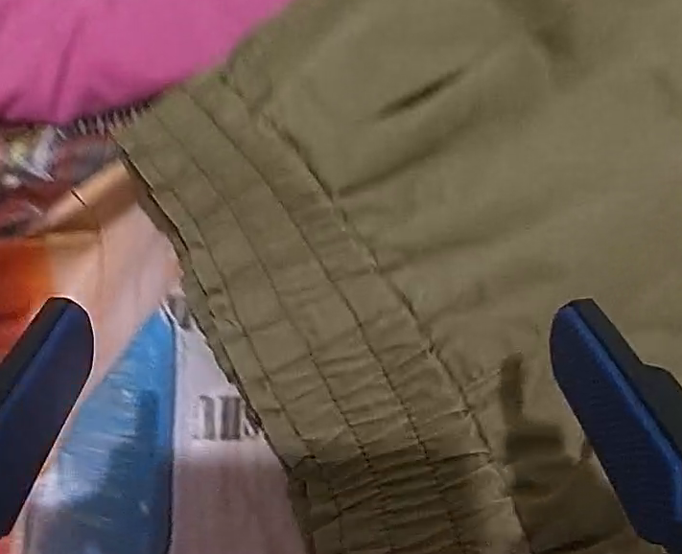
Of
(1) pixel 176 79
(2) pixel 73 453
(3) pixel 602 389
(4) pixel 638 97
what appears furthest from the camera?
(1) pixel 176 79

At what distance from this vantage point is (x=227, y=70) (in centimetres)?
22.3

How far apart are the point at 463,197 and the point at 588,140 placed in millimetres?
54

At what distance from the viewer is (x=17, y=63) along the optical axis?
10.13 inches

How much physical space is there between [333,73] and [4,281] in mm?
167

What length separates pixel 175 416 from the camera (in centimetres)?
18.5

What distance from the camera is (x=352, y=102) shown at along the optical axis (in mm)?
206

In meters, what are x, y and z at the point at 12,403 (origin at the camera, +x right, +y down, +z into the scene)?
(-0.049, 0.022, 0.079)

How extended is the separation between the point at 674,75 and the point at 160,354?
0.719 feet

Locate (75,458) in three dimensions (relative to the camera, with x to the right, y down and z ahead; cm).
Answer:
(-8.6, 6.5, 17.7)

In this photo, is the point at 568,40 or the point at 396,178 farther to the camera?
the point at 568,40

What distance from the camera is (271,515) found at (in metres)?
0.170

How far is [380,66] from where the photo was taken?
0.695 ft

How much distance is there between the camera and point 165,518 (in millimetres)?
171

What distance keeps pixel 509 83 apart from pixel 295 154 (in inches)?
3.46

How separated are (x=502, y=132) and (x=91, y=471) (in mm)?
182

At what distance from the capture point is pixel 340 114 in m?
0.205

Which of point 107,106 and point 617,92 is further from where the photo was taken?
point 107,106

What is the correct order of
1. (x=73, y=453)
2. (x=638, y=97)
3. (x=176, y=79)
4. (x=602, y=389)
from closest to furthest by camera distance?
(x=602, y=389) < (x=73, y=453) < (x=638, y=97) < (x=176, y=79)

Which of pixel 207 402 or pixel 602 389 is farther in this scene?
pixel 207 402

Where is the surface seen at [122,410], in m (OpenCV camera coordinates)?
(-0.071, 0.047, 0.184)

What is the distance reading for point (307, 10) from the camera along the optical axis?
22.1cm

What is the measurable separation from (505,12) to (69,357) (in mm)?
208
